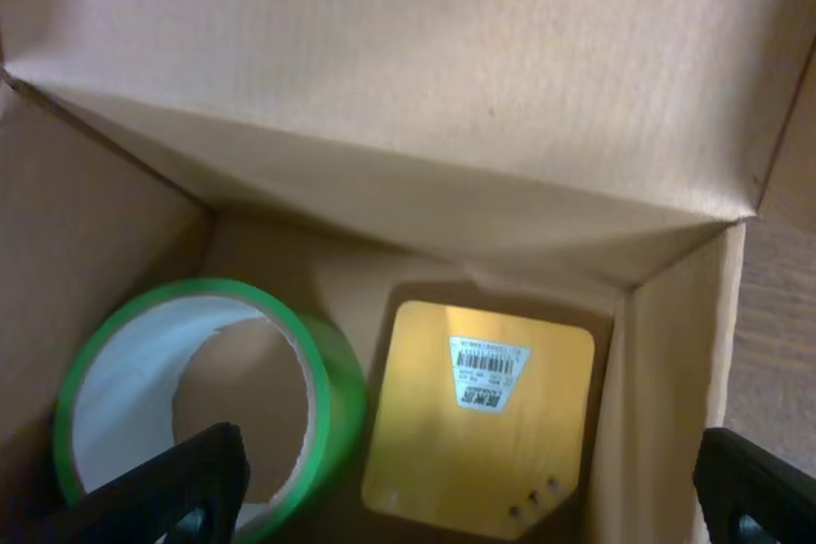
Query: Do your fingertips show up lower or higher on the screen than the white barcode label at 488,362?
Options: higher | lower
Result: lower
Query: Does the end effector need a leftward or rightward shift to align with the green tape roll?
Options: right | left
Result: left
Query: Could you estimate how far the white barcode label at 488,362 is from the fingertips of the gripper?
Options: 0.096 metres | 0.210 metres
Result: 0.096 metres
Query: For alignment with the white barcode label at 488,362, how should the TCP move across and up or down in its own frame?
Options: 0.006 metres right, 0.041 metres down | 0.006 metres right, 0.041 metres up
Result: 0.006 metres right, 0.041 metres down
